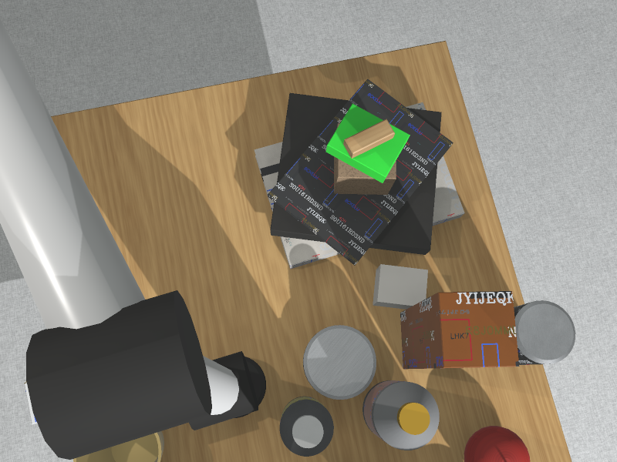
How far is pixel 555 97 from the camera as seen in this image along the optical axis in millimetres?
1521

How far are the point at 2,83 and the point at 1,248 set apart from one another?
1.236 meters

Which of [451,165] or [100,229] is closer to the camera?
[100,229]

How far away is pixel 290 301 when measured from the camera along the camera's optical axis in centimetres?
76.6

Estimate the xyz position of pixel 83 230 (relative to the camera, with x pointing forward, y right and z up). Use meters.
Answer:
(0.266, -0.096, 0.000)

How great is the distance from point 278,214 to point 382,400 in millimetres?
244

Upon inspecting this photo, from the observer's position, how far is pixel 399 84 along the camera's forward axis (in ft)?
2.739

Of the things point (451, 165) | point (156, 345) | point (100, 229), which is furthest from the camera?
point (451, 165)

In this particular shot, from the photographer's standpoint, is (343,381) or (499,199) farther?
(499,199)

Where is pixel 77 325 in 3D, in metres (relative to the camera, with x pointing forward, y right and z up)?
(0.246, -0.091, -0.037)

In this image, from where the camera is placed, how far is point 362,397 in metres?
0.743

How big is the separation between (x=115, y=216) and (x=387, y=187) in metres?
0.344

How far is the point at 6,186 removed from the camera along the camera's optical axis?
0.895ft

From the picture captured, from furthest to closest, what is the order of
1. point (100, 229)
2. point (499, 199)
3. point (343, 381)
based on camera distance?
point (499, 199) > point (343, 381) > point (100, 229)

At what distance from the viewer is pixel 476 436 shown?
0.698 m

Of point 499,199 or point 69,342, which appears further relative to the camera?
point 499,199

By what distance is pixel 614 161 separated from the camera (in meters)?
1.489

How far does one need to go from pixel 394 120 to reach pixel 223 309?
312 mm

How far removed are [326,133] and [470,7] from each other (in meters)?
1.012

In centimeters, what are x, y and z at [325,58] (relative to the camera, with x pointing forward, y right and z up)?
(152.6, 4.1, 42.4)

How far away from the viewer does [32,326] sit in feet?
4.473

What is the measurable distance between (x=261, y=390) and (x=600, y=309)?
1.001m

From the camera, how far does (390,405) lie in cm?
63.0
